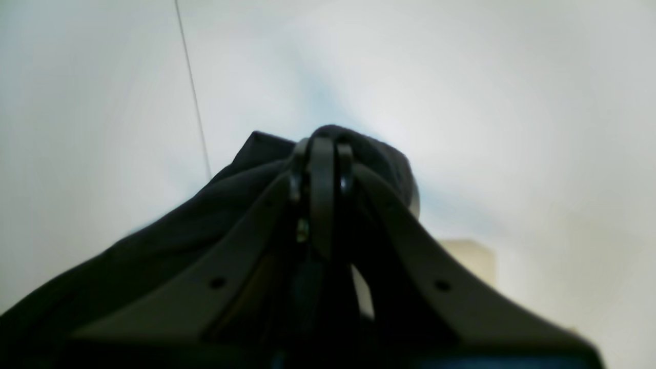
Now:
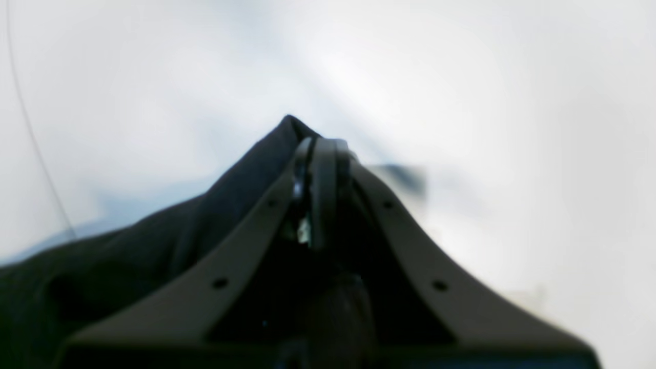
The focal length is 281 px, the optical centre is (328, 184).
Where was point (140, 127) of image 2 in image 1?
hidden
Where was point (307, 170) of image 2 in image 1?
on the gripper
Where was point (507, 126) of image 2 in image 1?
[589, 257]
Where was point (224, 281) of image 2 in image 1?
on the gripper
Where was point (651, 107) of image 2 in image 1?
out of view
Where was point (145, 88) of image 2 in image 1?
hidden
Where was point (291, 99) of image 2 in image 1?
hidden
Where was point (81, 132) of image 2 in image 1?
hidden
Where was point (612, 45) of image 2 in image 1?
out of view
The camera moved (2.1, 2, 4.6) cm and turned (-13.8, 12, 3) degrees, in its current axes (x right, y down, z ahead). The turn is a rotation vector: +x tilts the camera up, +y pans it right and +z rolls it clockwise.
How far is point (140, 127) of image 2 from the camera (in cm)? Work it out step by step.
Match in image 1: hidden, so can't triangulate
Depth by eye ≈ 13.5 cm
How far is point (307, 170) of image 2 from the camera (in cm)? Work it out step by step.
Match in image 1: it moves with the camera, so can't triangulate
Depth by eye ≈ 9.8 cm
